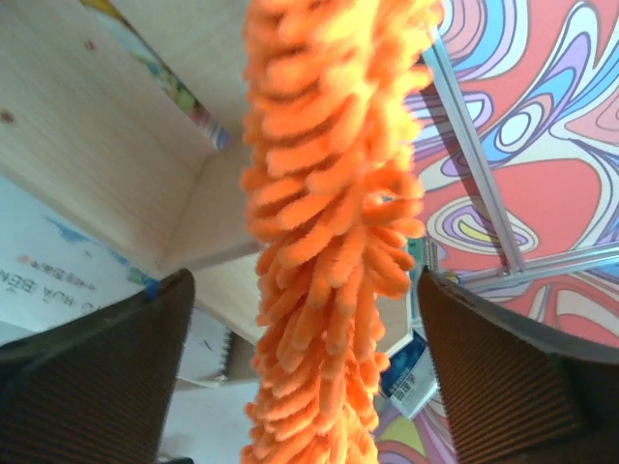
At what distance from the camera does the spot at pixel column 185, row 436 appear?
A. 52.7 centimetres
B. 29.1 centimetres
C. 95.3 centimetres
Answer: A
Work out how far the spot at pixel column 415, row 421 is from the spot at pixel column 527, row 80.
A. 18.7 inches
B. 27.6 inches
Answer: B
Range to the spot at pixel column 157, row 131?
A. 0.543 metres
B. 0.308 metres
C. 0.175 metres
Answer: B
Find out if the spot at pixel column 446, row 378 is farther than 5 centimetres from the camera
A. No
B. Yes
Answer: B
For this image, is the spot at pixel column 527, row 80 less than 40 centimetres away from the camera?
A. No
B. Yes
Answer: A
